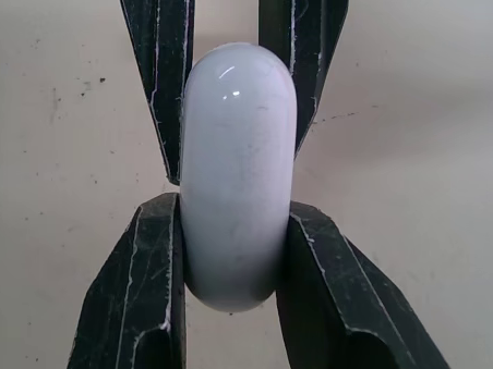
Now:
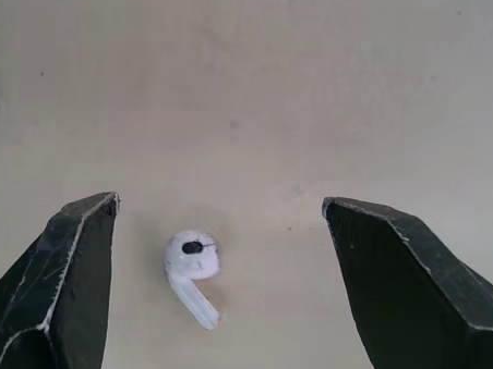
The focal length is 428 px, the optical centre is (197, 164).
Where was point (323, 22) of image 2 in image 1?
out of view
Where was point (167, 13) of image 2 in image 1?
out of view
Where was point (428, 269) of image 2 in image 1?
on the gripper
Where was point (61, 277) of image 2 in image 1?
on the gripper
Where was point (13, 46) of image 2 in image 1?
out of view
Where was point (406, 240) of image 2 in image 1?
on the gripper
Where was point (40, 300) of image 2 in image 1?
on the gripper
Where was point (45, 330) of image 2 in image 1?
on the gripper
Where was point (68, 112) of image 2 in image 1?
out of view
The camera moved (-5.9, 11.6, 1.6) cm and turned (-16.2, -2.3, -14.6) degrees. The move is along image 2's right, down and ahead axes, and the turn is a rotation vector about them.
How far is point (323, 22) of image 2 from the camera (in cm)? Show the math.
In image 1: out of view, so can't triangulate
Estimated depth ≈ 13.4 cm
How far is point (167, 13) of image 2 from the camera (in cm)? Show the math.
In image 1: out of view, so can't triangulate
Estimated depth ≈ 13.1 cm
